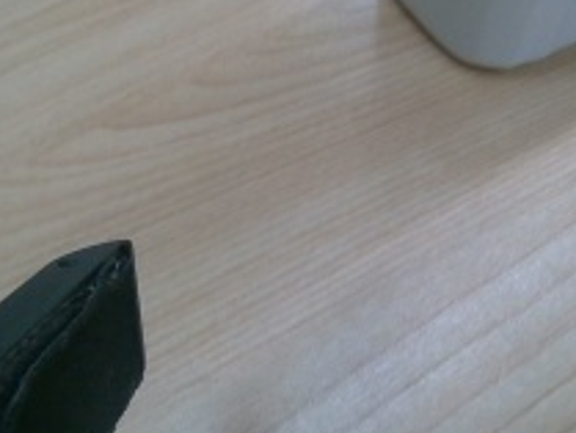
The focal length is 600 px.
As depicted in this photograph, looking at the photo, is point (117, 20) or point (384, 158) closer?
point (384, 158)

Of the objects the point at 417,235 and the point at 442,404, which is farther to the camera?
the point at 417,235

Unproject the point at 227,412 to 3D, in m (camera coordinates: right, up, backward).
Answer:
(-0.014, -0.046, -0.141)

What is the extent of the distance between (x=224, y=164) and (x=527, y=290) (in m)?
0.090

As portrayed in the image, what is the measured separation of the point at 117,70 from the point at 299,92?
59mm

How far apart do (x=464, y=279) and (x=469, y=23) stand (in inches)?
2.80

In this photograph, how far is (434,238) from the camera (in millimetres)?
156

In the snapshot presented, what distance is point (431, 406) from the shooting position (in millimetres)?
137

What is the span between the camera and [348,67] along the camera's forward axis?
18.6cm

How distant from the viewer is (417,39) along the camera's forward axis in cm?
18.8

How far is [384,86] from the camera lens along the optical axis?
0.181 meters

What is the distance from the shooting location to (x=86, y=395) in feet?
0.257

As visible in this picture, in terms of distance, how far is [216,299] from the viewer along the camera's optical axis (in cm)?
15.5

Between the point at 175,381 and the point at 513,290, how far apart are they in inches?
3.43

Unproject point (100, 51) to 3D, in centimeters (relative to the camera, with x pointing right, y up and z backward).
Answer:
(-6.0, 5.3, -19.9)

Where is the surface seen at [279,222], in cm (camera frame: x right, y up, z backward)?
(-0.2, -0.2, -16.3)

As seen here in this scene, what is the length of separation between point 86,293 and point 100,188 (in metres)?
0.100

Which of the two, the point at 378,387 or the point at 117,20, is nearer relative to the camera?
the point at 378,387

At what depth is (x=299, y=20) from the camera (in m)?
0.197

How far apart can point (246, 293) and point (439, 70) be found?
0.091m

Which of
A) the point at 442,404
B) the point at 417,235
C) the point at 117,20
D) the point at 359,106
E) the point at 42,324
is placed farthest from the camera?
the point at 117,20

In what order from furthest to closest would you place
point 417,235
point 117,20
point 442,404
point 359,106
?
1. point 117,20
2. point 359,106
3. point 417,235
4. point 442,404

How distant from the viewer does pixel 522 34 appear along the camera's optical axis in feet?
0.531
